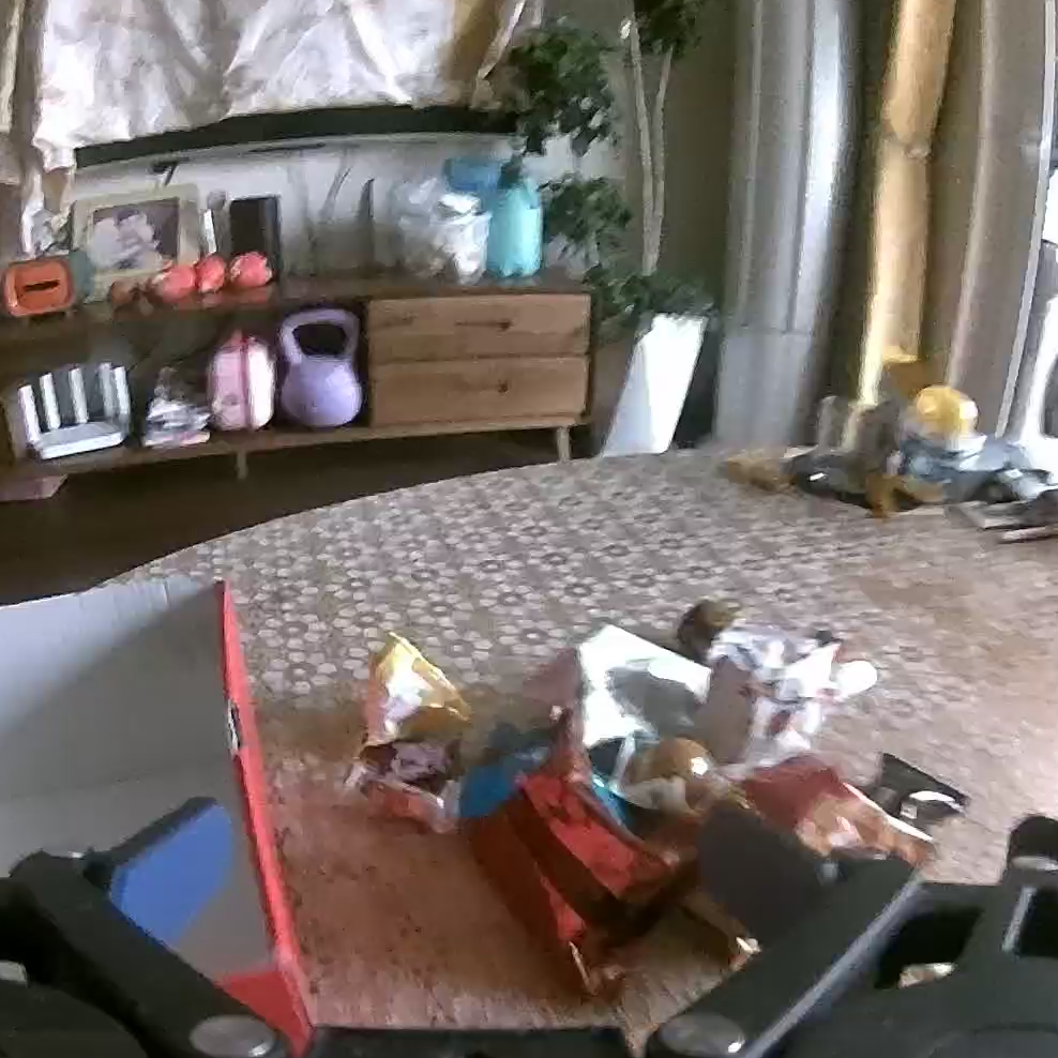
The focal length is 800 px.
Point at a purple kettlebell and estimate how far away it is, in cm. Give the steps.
Location: (318, 392)
Opposite edges: (286, 368), (354, 367)
Size in pixels = sqrt((354 - 286)^2 + (368 - 367)^2) = 68 px
True size ≈ 15.0 cm
Distance from the camera = focal length * true size / size in pixels = 800 * 15.0 / 68 = 176.5 cm
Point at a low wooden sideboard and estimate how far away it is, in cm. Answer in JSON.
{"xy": [485, 358], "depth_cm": 169.7}
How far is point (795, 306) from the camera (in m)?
1.663
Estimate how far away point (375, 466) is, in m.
1.927
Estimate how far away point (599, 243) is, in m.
1.734
